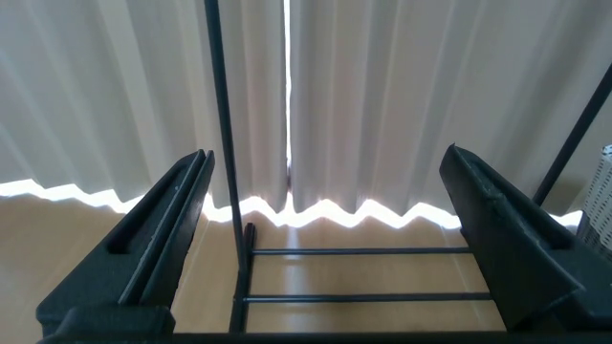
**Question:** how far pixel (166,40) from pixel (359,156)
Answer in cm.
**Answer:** Roughly 65.7cm.

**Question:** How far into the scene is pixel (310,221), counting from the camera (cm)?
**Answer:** Roughly 112.8cm.

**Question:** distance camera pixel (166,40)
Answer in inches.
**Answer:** Roughly 34.0in.

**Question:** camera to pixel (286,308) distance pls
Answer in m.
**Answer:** Roughly 0.857m.

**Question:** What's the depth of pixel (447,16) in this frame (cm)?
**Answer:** Roughly 74.8cm.

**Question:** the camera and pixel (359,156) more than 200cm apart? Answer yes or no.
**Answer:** No.

